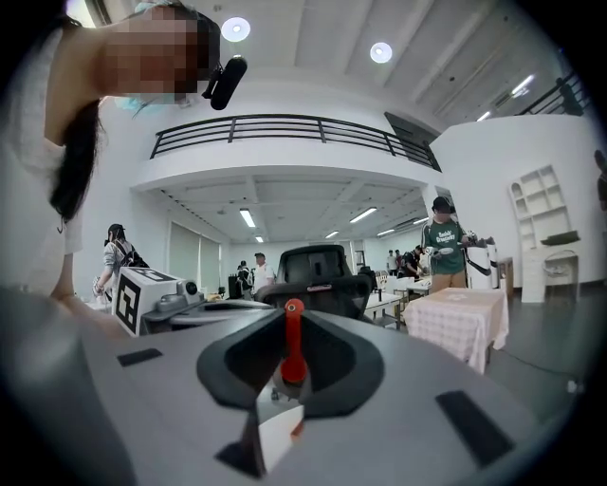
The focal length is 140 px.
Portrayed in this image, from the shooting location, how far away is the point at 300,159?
178.8 cm

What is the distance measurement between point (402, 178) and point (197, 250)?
530.5cm

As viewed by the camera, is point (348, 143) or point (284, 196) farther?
point (284, 196)

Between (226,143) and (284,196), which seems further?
(284,196)

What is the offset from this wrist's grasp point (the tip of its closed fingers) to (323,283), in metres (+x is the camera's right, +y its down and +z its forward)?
(0.104, 0.103, 0.429)

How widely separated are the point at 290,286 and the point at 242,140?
8.093 feet

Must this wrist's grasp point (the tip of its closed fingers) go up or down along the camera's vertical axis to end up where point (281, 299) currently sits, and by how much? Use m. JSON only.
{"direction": "down", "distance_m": 0.185}

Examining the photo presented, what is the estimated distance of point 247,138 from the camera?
1.95 metres

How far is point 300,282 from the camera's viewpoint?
0.57 m

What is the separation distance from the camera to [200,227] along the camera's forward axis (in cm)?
373.4

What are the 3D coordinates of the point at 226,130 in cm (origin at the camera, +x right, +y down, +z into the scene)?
(-123.1, -191.2, 191.7)

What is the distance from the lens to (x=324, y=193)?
298.8cm

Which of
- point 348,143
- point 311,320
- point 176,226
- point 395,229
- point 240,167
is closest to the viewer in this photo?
point 311,320

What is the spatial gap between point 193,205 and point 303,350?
3.89 m

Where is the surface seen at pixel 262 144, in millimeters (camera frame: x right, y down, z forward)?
(-509, -1375, 1751)

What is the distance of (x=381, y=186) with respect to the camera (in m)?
2.73

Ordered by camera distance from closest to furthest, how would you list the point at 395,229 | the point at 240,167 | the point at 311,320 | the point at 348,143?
the point at 311,320 < the point at 240,167 < the point at 348,143 < the point at 395,229

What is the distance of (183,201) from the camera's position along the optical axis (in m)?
2.68

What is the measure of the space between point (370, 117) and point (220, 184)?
11.919 ft

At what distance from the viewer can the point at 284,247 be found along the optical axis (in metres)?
5.25

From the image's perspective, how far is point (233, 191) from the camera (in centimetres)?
261.2

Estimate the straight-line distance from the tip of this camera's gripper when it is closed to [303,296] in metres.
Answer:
0.49

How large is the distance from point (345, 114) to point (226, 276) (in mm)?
5892

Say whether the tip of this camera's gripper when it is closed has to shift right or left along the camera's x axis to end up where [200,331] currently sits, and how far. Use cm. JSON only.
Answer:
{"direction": "left", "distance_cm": 4.7}

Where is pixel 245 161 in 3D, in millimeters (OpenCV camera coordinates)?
(-702, -1066, 1678)

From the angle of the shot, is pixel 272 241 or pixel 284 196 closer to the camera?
pixel 284 196

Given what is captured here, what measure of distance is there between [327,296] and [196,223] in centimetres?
430.3
